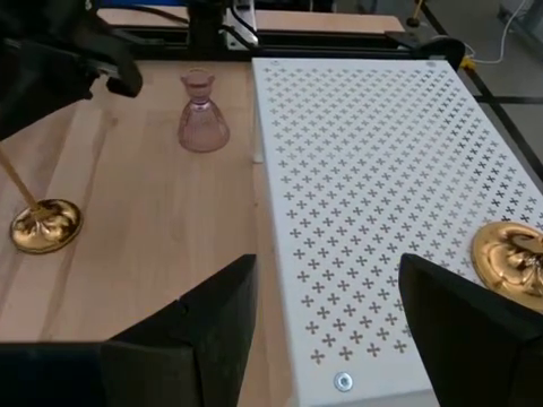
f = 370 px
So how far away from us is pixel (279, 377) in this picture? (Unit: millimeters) Roughly 315 millimeters from the viewpoint.
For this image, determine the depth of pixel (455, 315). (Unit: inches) I'd estimate 2.9 inches.
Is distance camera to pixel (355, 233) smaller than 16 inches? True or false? true
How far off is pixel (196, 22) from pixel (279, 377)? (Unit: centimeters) I'd say 51.9 centimeters.
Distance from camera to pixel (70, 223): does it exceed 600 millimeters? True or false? false
